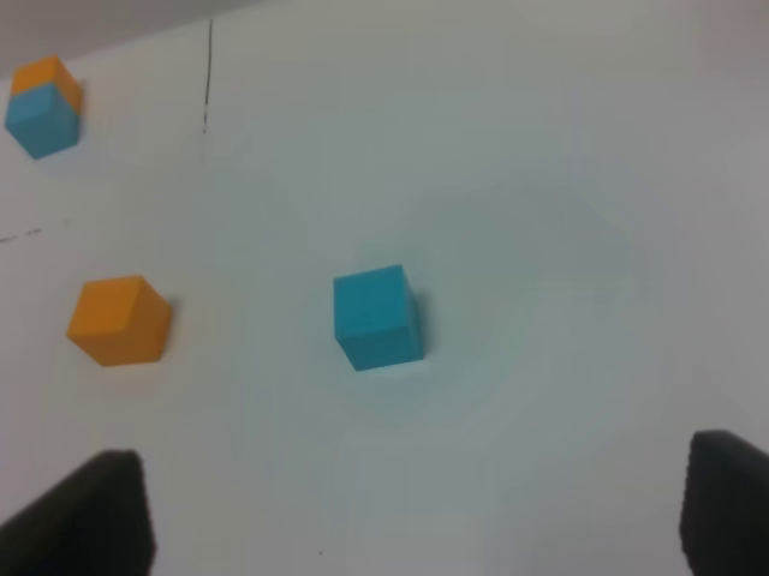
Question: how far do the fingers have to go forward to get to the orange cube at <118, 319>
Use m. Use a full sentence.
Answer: Projected onto the approach axis, the distance from the fingertips to the orange cube at <118, 319> comes to 0.283 m.

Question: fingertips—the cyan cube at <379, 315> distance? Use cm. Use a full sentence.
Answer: The gap from the gripper tips to the cyan cube at <379, 315> is around 24.6 cm.

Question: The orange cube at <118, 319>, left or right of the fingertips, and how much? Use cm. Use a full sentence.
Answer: The side-to-side move that centers the gripper on the orange cube at <118, 319> is 14.6 cm to the left.

